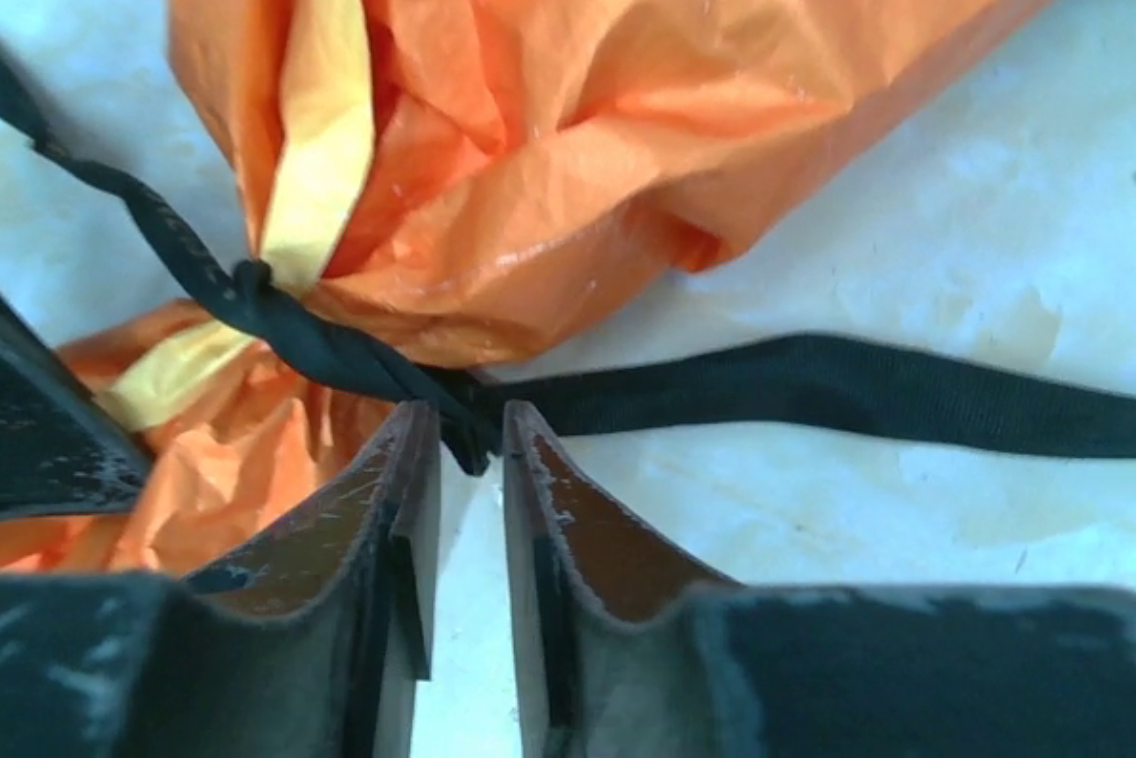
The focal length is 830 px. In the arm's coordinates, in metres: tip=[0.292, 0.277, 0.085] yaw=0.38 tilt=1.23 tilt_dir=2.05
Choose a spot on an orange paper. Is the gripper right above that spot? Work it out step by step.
Orange paper: pixel (671, 14)
Where the gripper would land: (546, 473)
Gap right in the picture ≈ 0.042 m
Gap up in the picture ≈ 0.054 m
Picture right, in the arm's axes = (cos(yaw), sin(yaw)) = (cos(0.38), sin(0.38)) = (0.929, 0.371)
Picture up, in the arm's axes = (-sin(yaw), cos(yaw)) = (-0.371, 0.929)
Move = gap right × picture right + gap up × picture up = 0.042 × (0.929, 0.371) + 0.054 × (-0.371, 0.929) = (0.019, 0.066) m
Goal = tip + move = (0.292, 0.277) + (0.019, 0.066) = (0.311, 0.343) m
Length of the move = √(0.019² + 0.066²) = 0.069 m
Lined up (within 0.02 m)? 0.069 ≥ 0.02, so no
